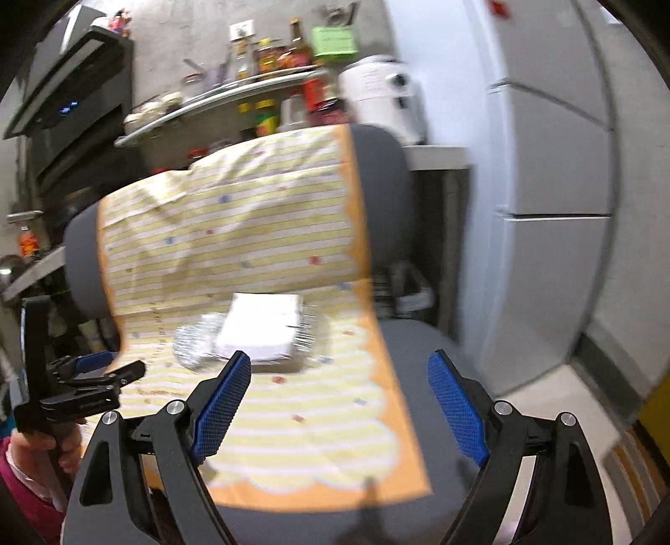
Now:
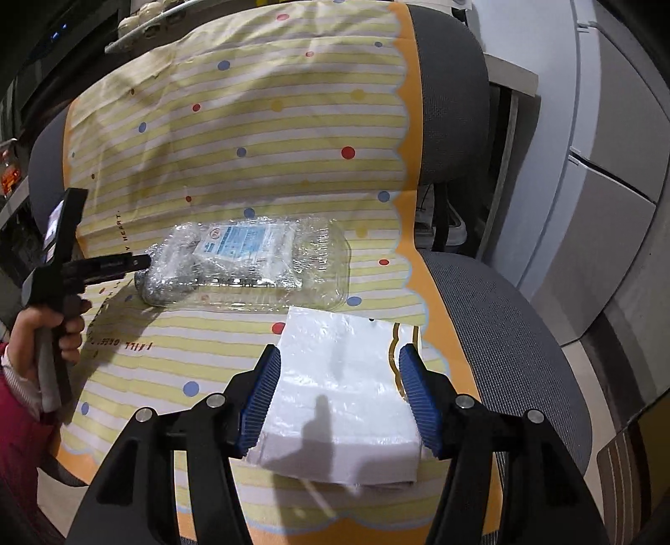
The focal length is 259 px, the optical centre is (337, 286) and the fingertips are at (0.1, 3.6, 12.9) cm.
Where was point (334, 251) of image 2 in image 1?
[316, 329]
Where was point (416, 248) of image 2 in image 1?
[371, 321]
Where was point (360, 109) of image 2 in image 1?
[319, 227]
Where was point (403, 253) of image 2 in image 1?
[361, 325]
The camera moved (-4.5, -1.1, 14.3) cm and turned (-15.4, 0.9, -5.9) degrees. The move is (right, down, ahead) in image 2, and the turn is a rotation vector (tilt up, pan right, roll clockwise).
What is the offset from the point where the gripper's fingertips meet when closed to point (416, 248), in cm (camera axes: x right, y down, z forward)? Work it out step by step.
In image 1: (371, 321)
Lens distortion: small
With the camera's turn undone = (371, 321) rotated by (15.4, -0.9, 5.9) degrees = (367, 254)
Shift in x = 367 - 416 = -49 px
Pixels from centre = 367 - 337 = 30 px
Depth = (focal length * move right - pixels from centre * move ahead) / shift = (259 * (-4.5) - 30 * 14.3) / (-49) = (-1165.5 - 429) / (-49) = -1594.5 / (-49) = 32.5 cm
Right of the camera ~ 10.2 cm
Down from the camera ~ -4.9 cm
Offset = (right, down, depth) - fingertips = (10.2, -4.9, 32.5) - (0.1, 3.6, 12.9) = (10.1, -8.5, 19.6) cm
Is that point where the fingertips would close? no
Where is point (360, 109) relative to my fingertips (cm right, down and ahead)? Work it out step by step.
In image 1: (319, 227)
Lens distortion: too large to triangulate
Depth ~ 24.0 cm
Right of the camera ~ 2.5 cm
Down from the camera ~ -19.8 cm
Offset = (right, down, depth) - fingertips = (2.5, -19.8, 24.0) - (0.1, 3.6, 12.9) = (2.4, -23.4, 11.1) cm
Is that point where the fingertips would close? no
